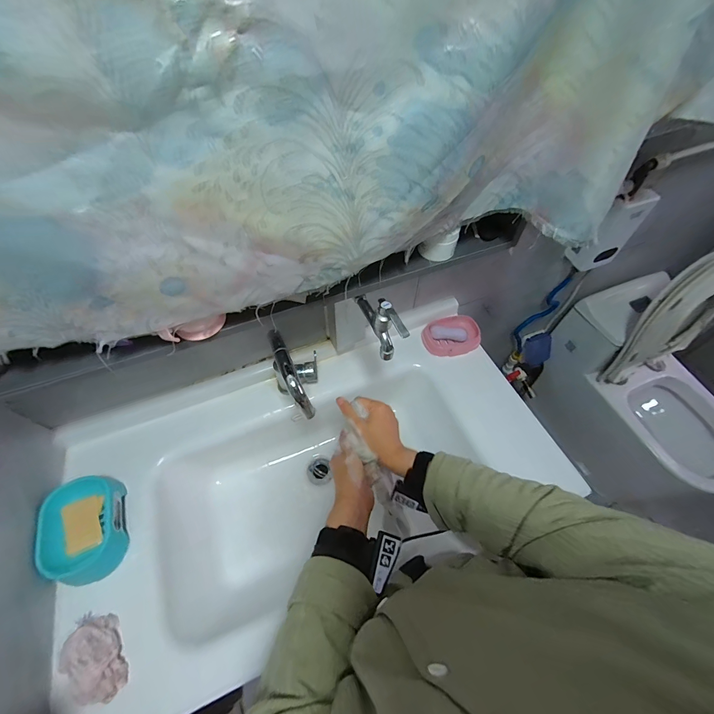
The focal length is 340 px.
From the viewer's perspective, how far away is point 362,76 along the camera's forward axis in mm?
287

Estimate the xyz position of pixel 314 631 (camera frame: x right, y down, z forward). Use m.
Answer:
(-0.043, 0.277, 0.344)

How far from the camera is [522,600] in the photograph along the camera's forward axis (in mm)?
324

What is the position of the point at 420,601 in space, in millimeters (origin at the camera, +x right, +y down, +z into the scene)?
(64, 249, 347)

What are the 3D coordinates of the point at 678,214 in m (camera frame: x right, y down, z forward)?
(1.095, -0.486, 1.158)

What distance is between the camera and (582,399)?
1254 millimetres

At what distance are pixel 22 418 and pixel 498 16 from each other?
86.2cm

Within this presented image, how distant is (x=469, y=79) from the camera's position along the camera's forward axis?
0.294 m

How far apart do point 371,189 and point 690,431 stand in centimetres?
145.1

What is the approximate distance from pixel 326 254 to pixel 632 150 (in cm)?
34.5

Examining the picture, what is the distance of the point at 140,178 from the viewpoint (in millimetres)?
281

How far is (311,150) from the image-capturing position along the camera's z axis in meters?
0.314

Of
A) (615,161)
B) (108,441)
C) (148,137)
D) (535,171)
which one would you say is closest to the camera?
(148,137)

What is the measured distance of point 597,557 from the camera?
322 millimetres

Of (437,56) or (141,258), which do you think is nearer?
(437,56)

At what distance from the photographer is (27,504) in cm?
55.7

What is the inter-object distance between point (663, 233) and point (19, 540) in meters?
1.929

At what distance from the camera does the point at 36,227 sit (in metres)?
0.271

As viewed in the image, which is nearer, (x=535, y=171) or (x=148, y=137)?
(x=148, y=137)

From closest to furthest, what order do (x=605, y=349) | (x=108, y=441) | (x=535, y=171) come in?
1. (x=535, y=171)
2. (x=108, y=441)
3. (x=605, y=349)

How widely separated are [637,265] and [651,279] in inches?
6.20

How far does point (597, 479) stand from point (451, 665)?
1487 mm
